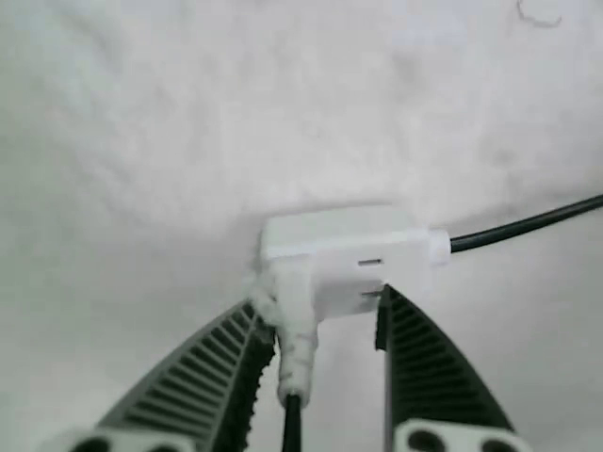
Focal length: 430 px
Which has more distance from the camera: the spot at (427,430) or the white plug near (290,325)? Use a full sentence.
Out of the white plug near (290,325) and the spot at (427,430), the one further from the camera is the white plug near (290,325).

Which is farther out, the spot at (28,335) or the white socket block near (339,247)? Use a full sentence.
In this photo, of the spot at (28,335) and the white socket block near (339,247), the more distant one is the spot at (28,335).

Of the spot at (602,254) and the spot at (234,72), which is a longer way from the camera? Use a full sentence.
Of the spot at (602,254) and the spot at (234,72), the camera is farther from the spot at (602,254).

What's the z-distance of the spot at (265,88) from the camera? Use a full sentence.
In this image, the depth of the spot at (265,88) is roughly 11.9 cm.

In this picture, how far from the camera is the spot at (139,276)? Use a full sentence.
The spot at (139,276) is at a depth of 14.3 cm.

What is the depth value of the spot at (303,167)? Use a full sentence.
In this image, the depth of the spot at (303,167) is roughly 12.8 cm.

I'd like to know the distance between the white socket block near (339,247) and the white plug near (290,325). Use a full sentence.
Measured in 3D, the distance from the white socket block near (339,247) to the white plug near (290,325) is 2.6 cm.

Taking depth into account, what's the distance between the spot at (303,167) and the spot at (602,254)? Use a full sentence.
The spot at (602,254) lies at a distance from the spot at (303,167) of about 10.4 cm.

